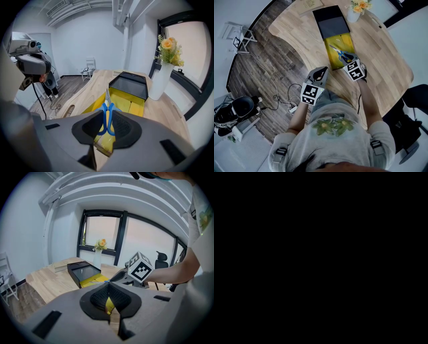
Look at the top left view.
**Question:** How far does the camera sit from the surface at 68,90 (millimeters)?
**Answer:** 1474 mm

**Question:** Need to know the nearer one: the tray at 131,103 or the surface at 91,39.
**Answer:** the tray at 131,103

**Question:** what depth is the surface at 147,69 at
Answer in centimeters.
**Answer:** 81.7 cm

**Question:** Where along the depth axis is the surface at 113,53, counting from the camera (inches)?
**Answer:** 64.7 in

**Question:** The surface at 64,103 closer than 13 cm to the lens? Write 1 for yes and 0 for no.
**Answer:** 0

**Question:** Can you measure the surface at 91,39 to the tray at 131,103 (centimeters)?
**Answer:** 218.4 cm

